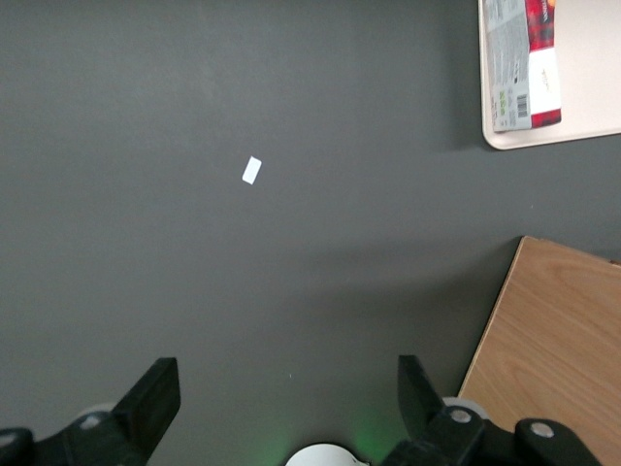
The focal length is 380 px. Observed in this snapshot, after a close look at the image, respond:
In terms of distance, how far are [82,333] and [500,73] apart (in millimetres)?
752

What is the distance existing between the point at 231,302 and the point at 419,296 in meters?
0.312

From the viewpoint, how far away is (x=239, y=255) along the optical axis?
596 mm

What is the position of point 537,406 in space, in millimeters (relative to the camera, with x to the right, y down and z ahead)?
(298, 224, 498)

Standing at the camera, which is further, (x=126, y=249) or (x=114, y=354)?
(x=114, y=354)

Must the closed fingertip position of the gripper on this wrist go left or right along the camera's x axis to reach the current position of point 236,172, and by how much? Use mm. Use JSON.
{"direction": "left", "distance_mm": 103}

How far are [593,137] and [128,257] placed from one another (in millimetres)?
751

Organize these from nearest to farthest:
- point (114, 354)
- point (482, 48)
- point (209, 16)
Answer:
point (209, 16)
point (482, 48)
point (114, 354)

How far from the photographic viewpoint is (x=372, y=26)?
20.79 inches

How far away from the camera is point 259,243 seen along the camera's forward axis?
23.34 inches

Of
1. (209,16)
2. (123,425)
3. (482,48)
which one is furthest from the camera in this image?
(482,48)

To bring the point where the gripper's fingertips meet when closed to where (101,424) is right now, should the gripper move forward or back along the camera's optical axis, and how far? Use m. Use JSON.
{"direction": "back", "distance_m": 0.060}

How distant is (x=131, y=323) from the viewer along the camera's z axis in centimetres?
61.2

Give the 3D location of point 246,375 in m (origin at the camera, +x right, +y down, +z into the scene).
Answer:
(-0.114, 0.236, 0.647)

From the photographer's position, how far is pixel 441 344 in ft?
2.145

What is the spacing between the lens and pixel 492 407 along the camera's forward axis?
58.0 cm

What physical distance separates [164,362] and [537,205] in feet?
2.076

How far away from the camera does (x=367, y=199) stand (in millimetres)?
587

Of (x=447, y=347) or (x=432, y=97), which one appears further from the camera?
(x=447, y=347)

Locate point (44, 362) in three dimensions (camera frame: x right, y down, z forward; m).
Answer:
(-0.446, 0.206, 0.619)

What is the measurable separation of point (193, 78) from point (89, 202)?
0.794 feet

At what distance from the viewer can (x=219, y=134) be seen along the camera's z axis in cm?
55.0

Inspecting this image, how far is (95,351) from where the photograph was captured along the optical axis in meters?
0.620

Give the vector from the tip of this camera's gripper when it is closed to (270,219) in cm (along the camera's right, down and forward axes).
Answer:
(-5.5, -8.1, 42.1)

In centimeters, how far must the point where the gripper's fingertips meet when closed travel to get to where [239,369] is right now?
52.3

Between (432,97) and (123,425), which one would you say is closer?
(123,425)

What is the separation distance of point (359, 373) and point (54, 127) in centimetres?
61.2
